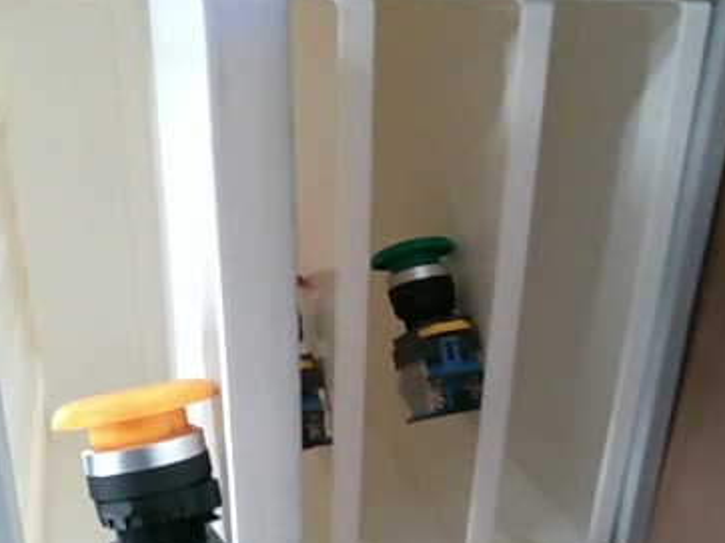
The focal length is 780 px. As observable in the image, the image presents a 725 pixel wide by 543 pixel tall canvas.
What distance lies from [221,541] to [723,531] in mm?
227

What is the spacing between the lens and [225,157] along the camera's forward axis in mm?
126

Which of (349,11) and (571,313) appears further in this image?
(571,313)

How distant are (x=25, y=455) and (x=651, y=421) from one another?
10.31 inches

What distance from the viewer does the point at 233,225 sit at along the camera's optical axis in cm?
13.0

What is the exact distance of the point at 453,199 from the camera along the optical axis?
0.341m

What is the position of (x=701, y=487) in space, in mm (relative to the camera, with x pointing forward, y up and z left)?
(334, -94, -146)

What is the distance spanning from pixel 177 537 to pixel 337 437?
0.108 m

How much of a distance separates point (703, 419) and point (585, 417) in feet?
0.180

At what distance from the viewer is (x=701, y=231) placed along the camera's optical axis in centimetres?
32.0

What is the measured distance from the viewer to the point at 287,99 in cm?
12.8

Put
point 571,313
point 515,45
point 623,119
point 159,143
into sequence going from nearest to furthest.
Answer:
point 515,45, point 159,143, point 623,119, point 571,313

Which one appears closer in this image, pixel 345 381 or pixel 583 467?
pixel 345 381

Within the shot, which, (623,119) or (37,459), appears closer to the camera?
(37,459)

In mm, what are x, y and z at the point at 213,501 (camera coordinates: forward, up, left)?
(201, -61, 40)

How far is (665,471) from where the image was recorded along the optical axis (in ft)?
1.163

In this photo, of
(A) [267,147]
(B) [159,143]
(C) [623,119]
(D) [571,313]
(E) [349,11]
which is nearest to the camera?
(A) [267,147]

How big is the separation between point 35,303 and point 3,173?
0.058 m

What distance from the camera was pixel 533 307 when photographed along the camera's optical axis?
1.180 ft

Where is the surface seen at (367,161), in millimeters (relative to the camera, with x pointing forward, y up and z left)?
(263, 36, -1)

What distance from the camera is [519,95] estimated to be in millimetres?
282

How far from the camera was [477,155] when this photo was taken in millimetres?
322

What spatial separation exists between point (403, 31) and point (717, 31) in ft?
0.377
